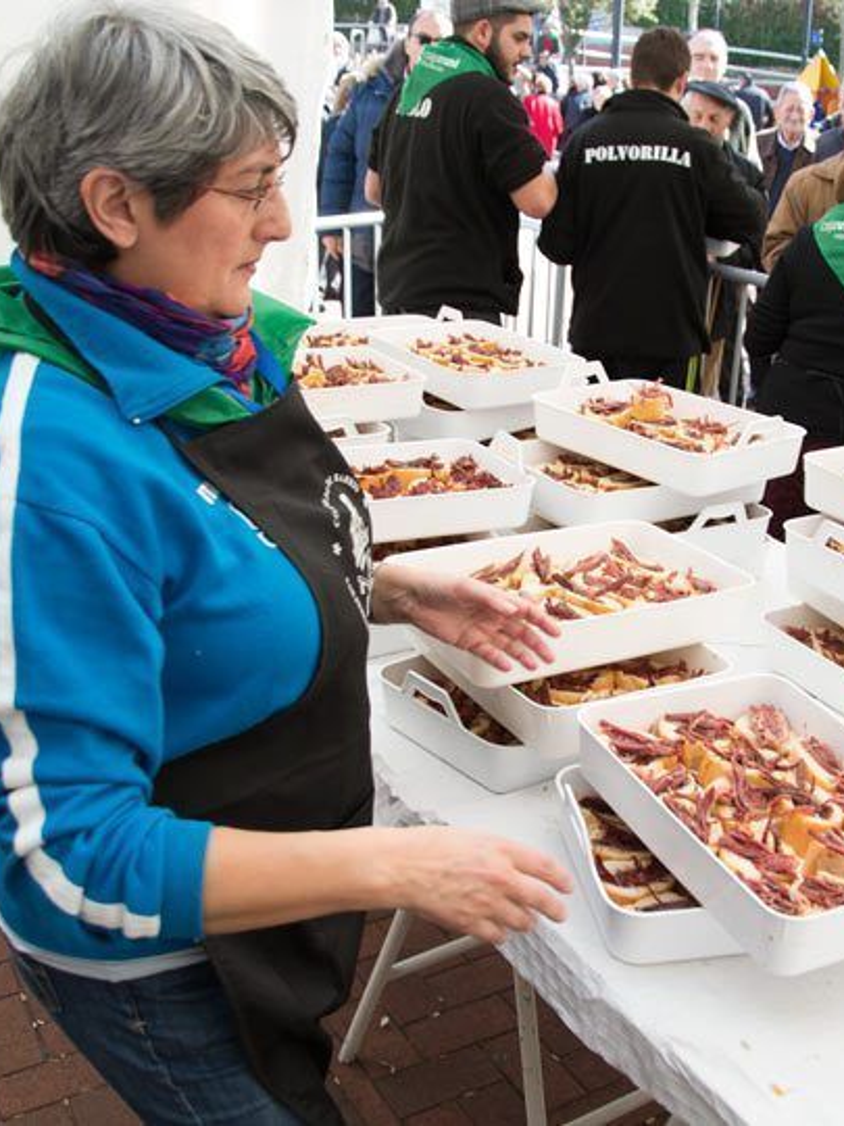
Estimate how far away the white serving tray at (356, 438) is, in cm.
270.3
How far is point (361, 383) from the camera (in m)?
2.75
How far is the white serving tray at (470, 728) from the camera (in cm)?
177.8
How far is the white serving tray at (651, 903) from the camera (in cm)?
140.9
